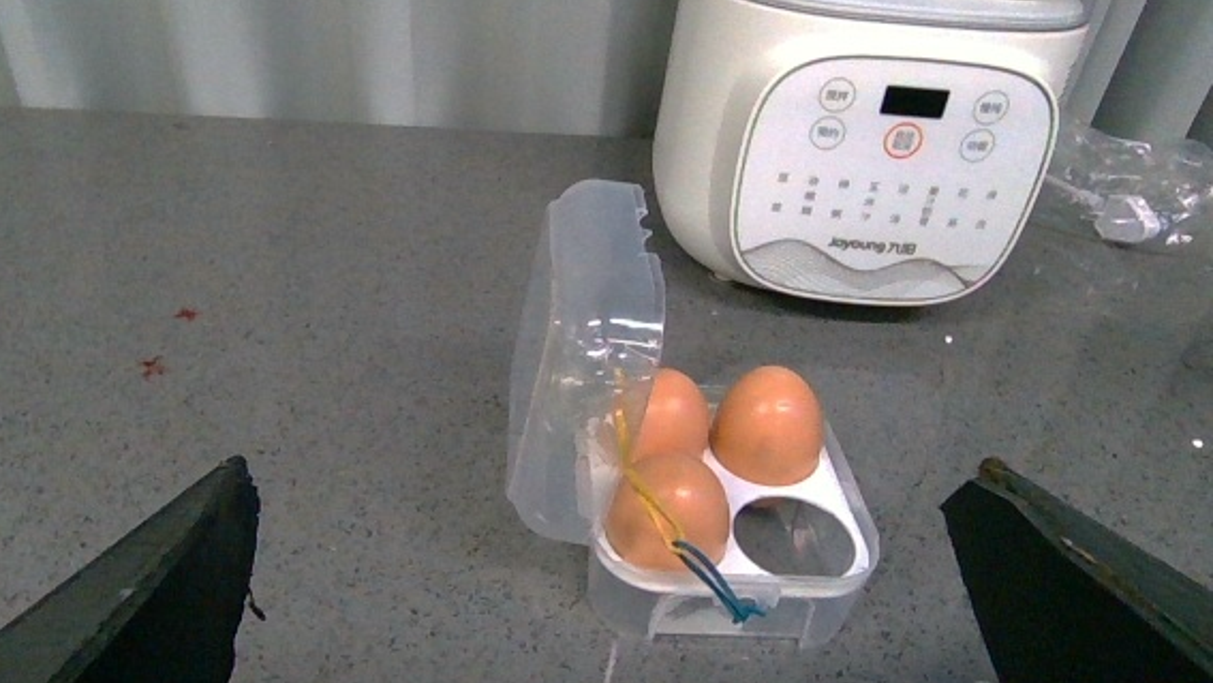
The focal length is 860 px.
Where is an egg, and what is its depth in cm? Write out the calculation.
Pixel: (769, 425)
Opposite edges: (766, 367), (766, 482)
Size in the image = 482 - 367 = 115 px
Actual size: about 4.4 cm
Depth = focal length * actual size / size in the image = 860 * 4.4 / 115 = 32.9 cm
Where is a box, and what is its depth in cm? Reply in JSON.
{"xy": [801, 555], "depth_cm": 29.2}
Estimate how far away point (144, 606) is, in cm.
7.4
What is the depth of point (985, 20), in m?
0.395
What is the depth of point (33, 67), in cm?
69.4
